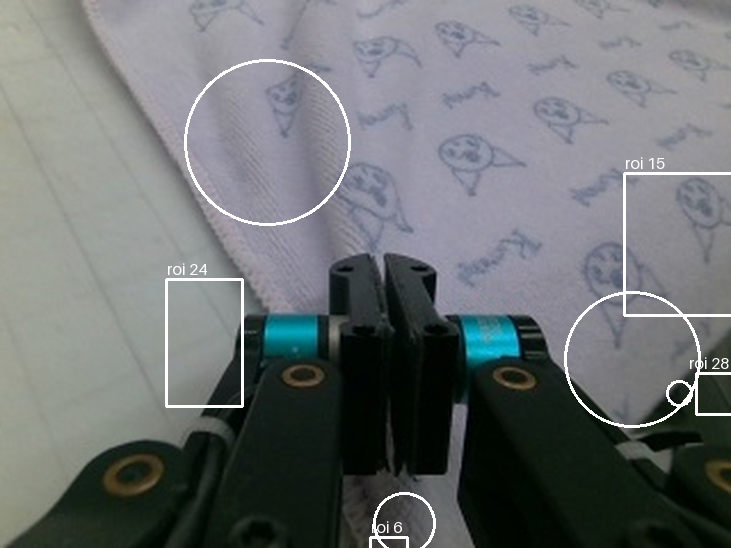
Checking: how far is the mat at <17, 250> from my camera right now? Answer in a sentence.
From the look of it, the mat at <17, 250> is 11.3 centimeters from the camera.

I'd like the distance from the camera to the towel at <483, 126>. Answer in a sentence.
Measured from the camera, the towel at <483, 126> is 18.9 centimeters away.

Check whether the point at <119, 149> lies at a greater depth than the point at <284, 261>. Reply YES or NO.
YES.

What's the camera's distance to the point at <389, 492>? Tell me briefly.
The scene depth at the point at <389, 492> is 8.7 centimeters.

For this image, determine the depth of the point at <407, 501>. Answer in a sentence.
In this image, the depth of the point at <407, 501> is roughly 8.6 centimeters.

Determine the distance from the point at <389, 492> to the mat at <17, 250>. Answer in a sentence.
In the real scene, the point at <389, 492> and the mat at <17, 250> are separated by 10.2 centimeters, point to point.

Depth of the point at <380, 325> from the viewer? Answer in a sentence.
The z-distance from the camera to the point at <380, 325> is 8.1 centimeters.

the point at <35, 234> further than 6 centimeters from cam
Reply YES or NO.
YES.

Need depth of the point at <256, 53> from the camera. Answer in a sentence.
Looking through the camera, the point at <256, 53> is about 17.8 centimeters away.

